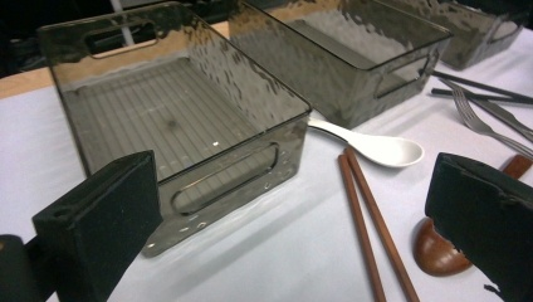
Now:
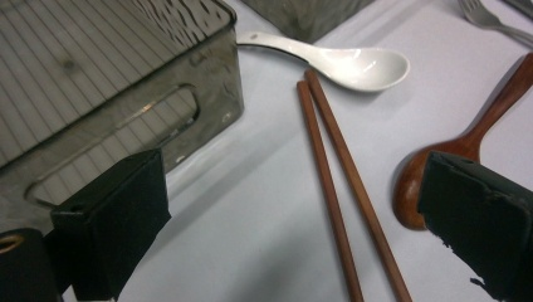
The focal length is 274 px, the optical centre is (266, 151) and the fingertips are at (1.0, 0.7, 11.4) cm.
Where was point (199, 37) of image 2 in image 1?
[275, 116]
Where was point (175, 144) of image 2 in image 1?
[253, 184]
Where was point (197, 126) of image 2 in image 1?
[271, 174]
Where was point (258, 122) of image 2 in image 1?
[308, 180]
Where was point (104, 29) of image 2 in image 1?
[199, 104]
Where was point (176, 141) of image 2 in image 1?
[255, 182]
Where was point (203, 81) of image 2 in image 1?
[284, 143]
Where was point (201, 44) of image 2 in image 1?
[289, 121]
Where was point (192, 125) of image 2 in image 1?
[270, 172]
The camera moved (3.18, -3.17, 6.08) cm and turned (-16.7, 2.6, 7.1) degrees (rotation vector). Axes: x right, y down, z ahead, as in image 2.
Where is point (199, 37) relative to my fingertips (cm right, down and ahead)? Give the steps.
Same point in image 1: (275, 116)
Lens distortion: small
Without the rotation = (275, 116) rotated by (16.7, -2.6, -7.1) degrees = (253, 29)
Disparity in x = 253 − 199 = 54 px
Pixels from centre = 253 − 266 = -13 px
Depth = (focal length × move right − pixels from centre × move ahead) / disparity = (274 × 3.18 − (-13) × 6.08) / 54 = (871.32 − (-79.04)) / 54 = 950.36 / 54 = 17.6 cm
Right of the camera = (x − centre x) × depth / focal length = (199 − 266) × 17.6 / 274 = -4.3 cm
Down from the camera = (y − centre y) × depth / focal length = (37 − 151) × 17.6 / 274 = -7.3 cm
Offset = (right, down, depth) − fingertips = (-4.3, -7.3, 17.6) − (1.0, 0.7, 11.4) = (-5.3, -8.0, 6.2) cm
Would closing now pinch that exact spot? no
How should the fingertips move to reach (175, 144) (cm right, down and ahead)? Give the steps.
Same point in image 1: (253, 184)
Lens distortion: small
Without the rotation = (253, 184) rotated by (16.7, -2.6, -7.1) degrees = (240, 106)
Disparity in x = 240 − 175 = 65 px
Pixels from centre = 240 − 266 = -26 px
Depth = (focal length × move right − pixels from centre × move ahead) / disparity = (274 × 3.18 − (-26) × 6.08) / 65 = (871.32 − (-158.08)) / 65 = 1029.4 / 65 = 15.8 cm
Right of the camera = (x − centre x) × depth / focal length = (175 − 266) × 15.8 / 274 = -5.2 cm
Down from the camera = (y − centre y) × depth / focal length = (144 − 151) × 15.8 / 274 = -0.4 cm
Offset = (right, down, depth) − fingertips = (-5.2, -0.4, 15.8) − (1.0, 0.7, 11.4) = (-6.2, -1.1, 4.4) cm
Would closing now pinch that exact spot? no
